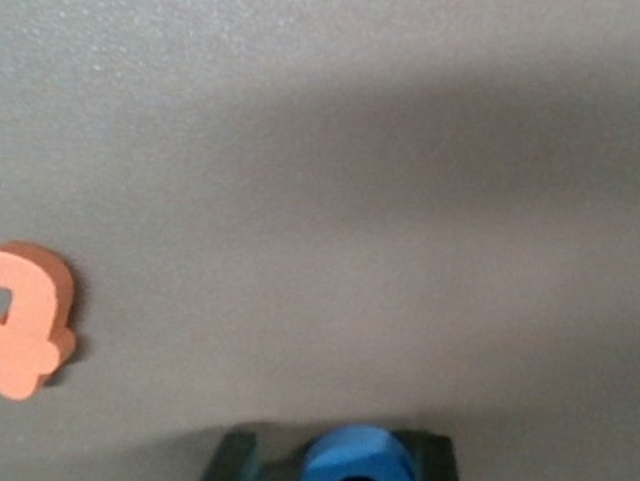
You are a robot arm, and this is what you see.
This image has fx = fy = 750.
Input: What's the spatial distance between pixel [41, 80] and pixel [563, 237] in cm? No need to be exact.
Output: 11
Input: What's the spatial distance between pixel [615, 478] and pixel [253, 96] in cm? No need to be exact.
Output: 11
Input: What's the spatial distance between pixel [352, 148] and pixel [619, 350] in cm? No need to be exact.
Output: 7
Input: How far into the scene is pixel [615, 478], counting from the camera in cm? No need to be exact.
Output: 16
Input: Depth estimate for pixel [619, 350], please. (Unit: cm) No need to be exact.
Output: 15
